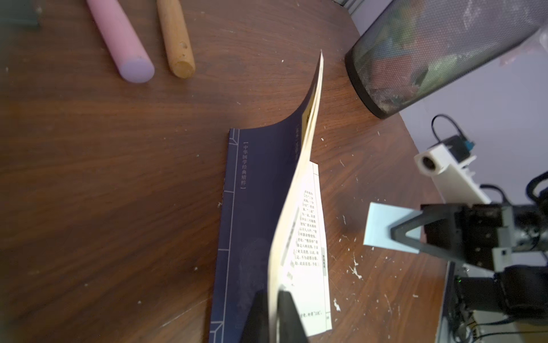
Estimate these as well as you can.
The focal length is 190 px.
Does reaching the light blue sticky note at (385, 216) mean moving the hand left or right?
(A) left
(B) right
B
